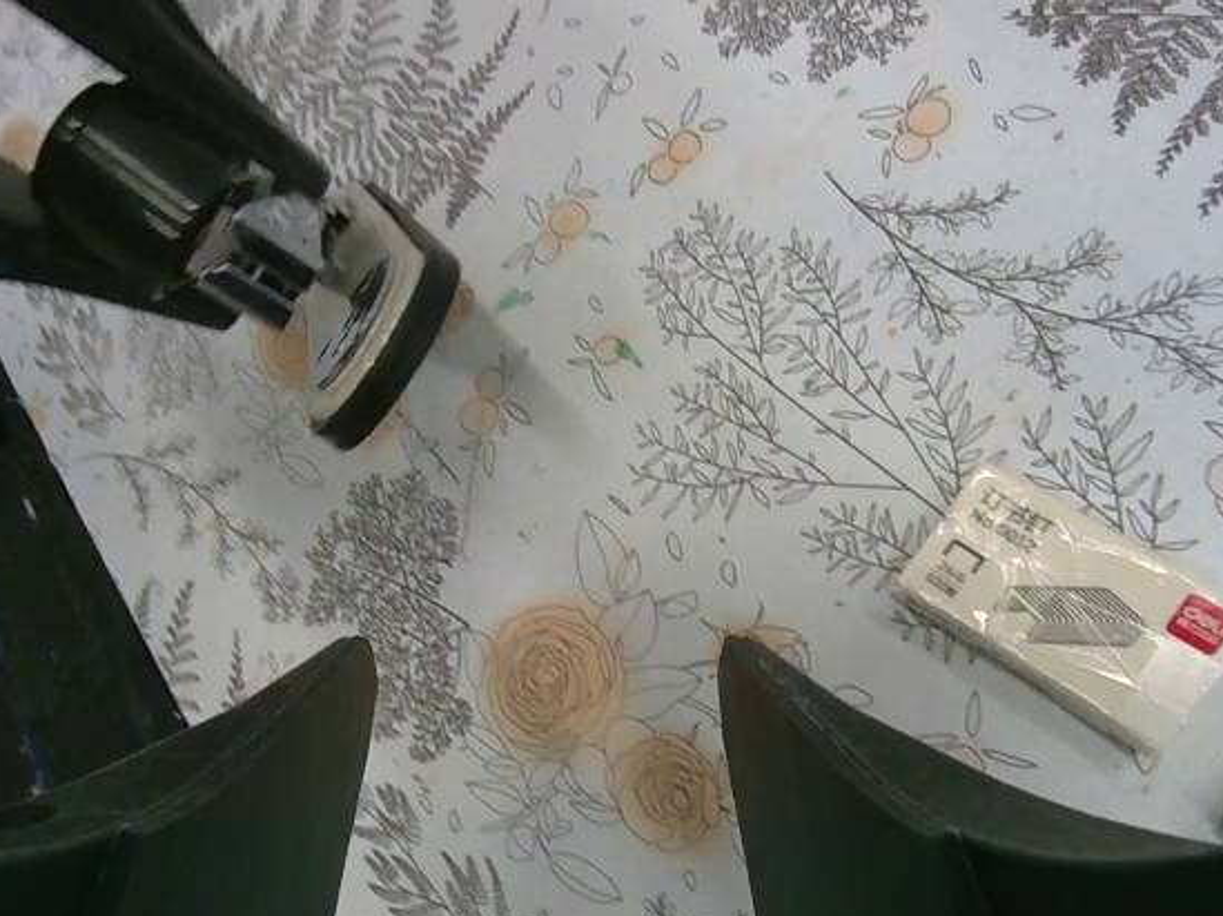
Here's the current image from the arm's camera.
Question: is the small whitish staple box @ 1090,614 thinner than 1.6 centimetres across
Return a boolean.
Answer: false

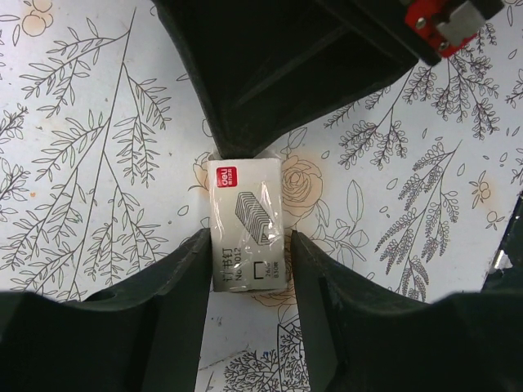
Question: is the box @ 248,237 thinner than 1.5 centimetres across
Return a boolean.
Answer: false

